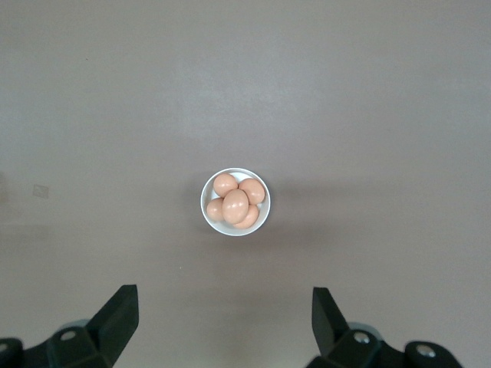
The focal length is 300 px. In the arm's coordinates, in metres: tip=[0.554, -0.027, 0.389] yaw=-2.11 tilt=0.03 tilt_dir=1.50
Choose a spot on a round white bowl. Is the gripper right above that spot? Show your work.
Round white bowl: at (241, 174)
Spot straight below the gripper: (245, 194)
Offset right in the image ≈ -0.008 m
Offset up in the image ≈ 0.029 m
Image right, in the arm's axes = (cos(yaw), sin(yaw)) = (cos(-2.11), sin(-2.11)) = (-0.513, -0.858)
Image up, in the arm's axes = (-sin(yaw), cos(yaw)) = (0.858, -0.513)
Move = offset right · image right + offset up · image up = -0.008 · (-0.513, -0.858) + 0.029 · (0.858, -0.513) = (0.029, -0.008) m
Target = tip + move = (0.554, -0.027) + (0.029, -0.008) = (0.583, -0.035) m
Distance to move = √(0.029² + (-0.008)²) = 0.030 m
Lined up (within 0.02 m)? 0.030 ≥ 0.02, so no
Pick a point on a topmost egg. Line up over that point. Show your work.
Topmost egg: at (224, 183)
Spot straight below the gripper: (245, 194)
Offset right in the image ≈ -0.035 m
Offset up in the image ≈ 0.018 m
Image right, in the arm's axes = (cos(yaw), sin(yaw)) = (cos(-2.11), sin(-2.11)) = (-0.513, -0.858)
Image up, in the arm's axes = (-sin(yaw), cos(yaw)) = (0.858, -0.513)
Move = offset right · image right + offset up · image up = -0.035 · (-0.513, -0.858) + 0.018 · (0.858, -0.513) = (0.033, 0.021) m
Target = tip + move = (0.554, -0.027) + (0.033, 0.021) = (0.587, -0.006) m
Distance to move = √(0.033² + 0.021²) = 0.039 m
Lined up before the move (within 0.02 m)? 0.039 ≥ 0.02, so no
